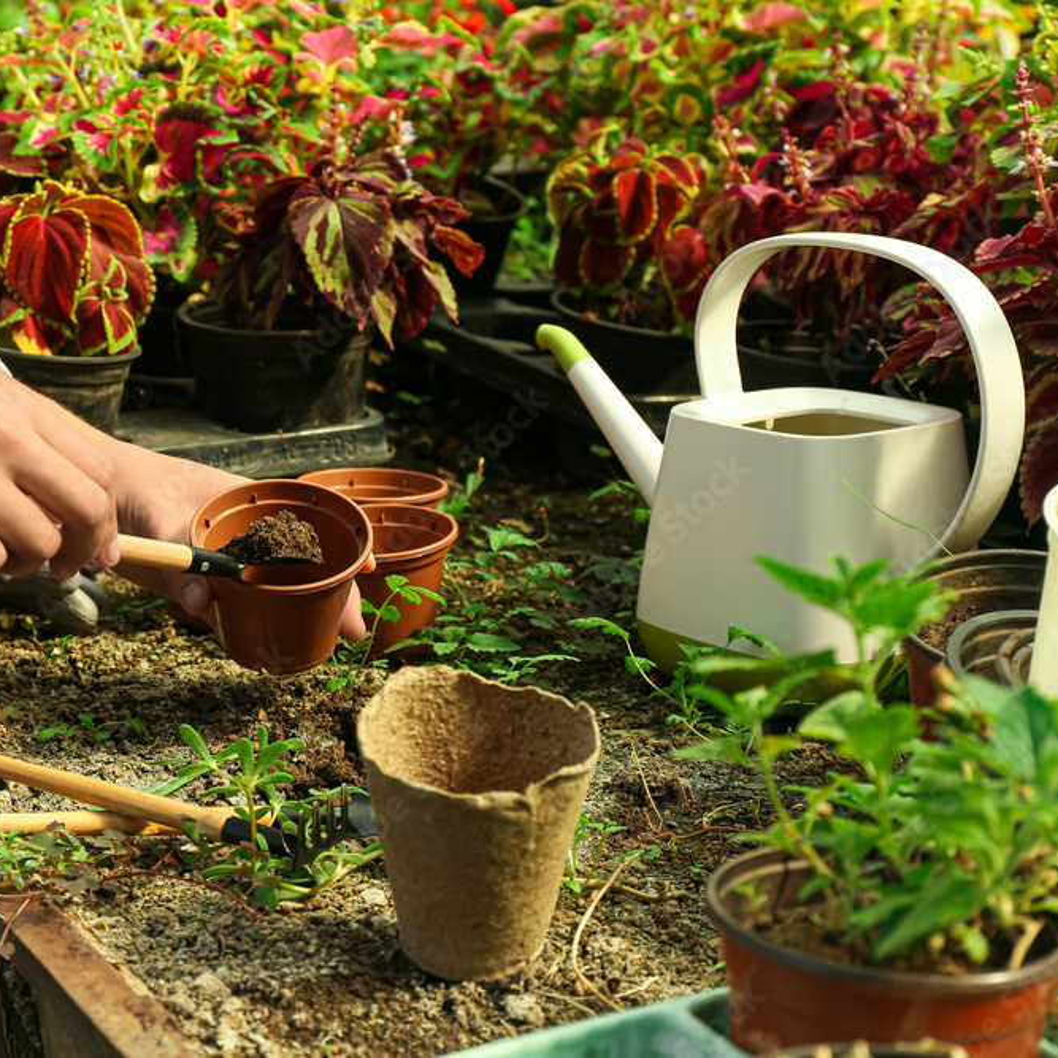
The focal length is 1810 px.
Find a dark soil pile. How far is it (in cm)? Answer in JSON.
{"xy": [275, 541], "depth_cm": 79.1}
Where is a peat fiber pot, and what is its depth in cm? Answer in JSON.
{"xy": [473, 812], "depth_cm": 60.4}
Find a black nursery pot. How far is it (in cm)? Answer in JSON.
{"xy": [275, 368], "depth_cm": 106.7}
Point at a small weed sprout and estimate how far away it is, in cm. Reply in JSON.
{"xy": [264, 806], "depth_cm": 72.3}
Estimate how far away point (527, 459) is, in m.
1.209
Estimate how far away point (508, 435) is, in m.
1.214
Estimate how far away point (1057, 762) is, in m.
0.472
